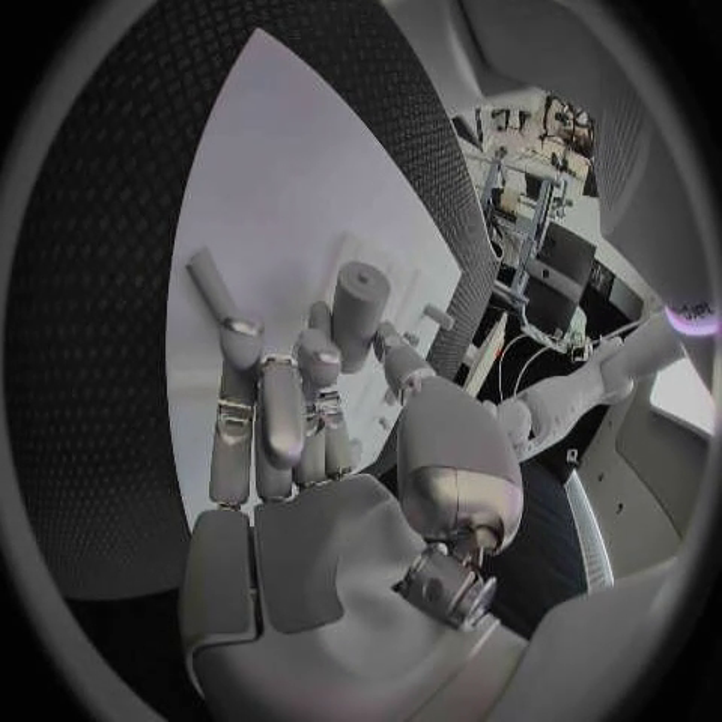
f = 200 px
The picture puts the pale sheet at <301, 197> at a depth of 11.1 centimeters.
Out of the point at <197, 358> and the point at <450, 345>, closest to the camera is the point at <197, 358>.
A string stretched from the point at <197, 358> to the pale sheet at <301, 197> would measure 10.7 centimeters.
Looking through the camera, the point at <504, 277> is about 159.5 centimeters away.
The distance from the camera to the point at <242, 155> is 7.8 centimeters.
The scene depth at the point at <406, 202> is 17.1 centimeters.
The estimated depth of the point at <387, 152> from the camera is 13.3 centimeters.
